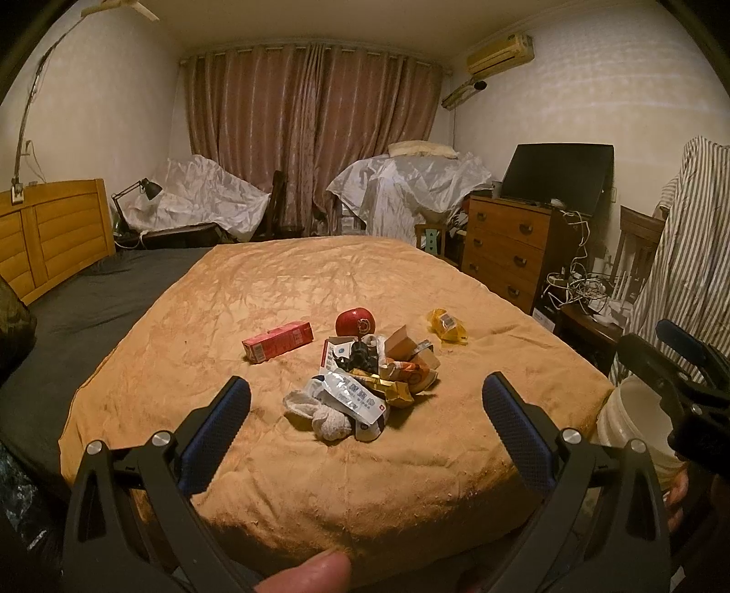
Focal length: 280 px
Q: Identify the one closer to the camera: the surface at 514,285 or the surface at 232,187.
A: The surface at 514,285.
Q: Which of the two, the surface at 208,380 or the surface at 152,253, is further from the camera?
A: The surface at 152,253.
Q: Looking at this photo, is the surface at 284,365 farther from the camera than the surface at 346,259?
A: No.
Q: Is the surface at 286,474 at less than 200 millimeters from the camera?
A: No.
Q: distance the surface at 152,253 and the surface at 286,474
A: Around 1535 millimeters.
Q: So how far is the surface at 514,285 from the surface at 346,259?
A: Around 981 millimeters.
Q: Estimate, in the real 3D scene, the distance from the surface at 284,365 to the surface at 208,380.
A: Around 141 millimeters.
